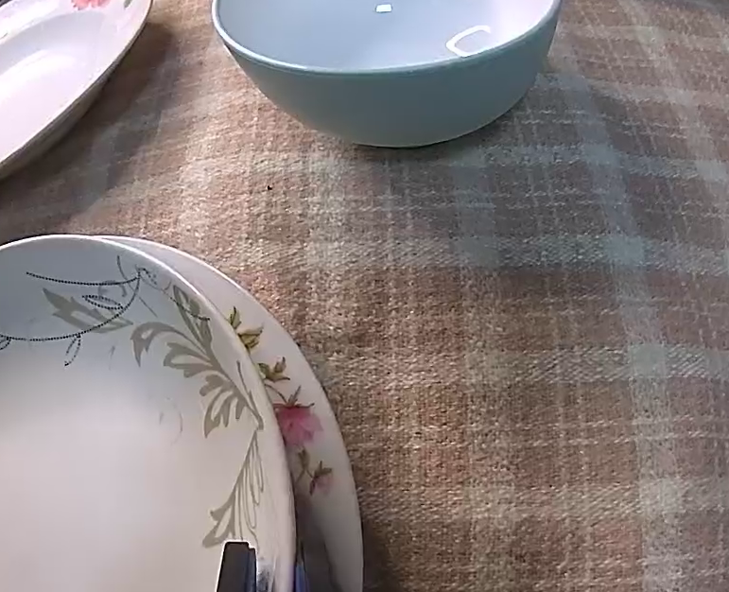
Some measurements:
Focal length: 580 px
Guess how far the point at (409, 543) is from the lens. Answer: About 0.144 m
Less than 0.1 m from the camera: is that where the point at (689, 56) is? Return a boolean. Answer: False
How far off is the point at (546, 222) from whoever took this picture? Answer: About 0.184 m
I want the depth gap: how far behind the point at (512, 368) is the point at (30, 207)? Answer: About 0.057 m
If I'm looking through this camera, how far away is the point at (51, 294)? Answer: About 0.160 m
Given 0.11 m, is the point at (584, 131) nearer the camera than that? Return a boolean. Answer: False
